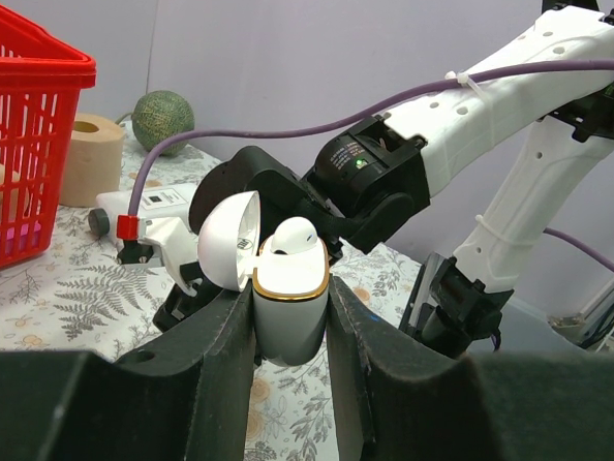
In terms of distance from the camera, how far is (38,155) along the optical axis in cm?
39.4

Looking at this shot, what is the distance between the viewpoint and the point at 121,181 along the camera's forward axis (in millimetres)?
679

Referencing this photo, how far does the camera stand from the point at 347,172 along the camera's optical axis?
0.29 metres

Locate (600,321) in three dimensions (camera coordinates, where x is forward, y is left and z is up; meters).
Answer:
(0.714, -0.512, -0.160)

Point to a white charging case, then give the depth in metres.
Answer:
(290, 311), 0.111 metres

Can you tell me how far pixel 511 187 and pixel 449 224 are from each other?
1.215ft

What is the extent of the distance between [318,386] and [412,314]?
0.23 meters

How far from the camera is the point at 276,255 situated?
13.1 cm

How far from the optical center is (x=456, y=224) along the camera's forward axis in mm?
791

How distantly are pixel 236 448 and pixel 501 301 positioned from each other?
46.9 cm

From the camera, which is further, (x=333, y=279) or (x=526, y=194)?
(x=526, y=194)

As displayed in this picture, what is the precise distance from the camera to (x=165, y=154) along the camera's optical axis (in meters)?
0.80

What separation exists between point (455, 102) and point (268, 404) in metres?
0.33

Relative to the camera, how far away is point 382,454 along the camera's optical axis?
2.42 inches

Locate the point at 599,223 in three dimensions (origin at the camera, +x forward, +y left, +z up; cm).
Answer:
(68.9, -49.1, 1.1)

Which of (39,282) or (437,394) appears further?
(39,282)

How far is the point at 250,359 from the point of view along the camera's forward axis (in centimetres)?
11.7

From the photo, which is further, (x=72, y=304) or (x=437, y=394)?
(x=72, y=304)
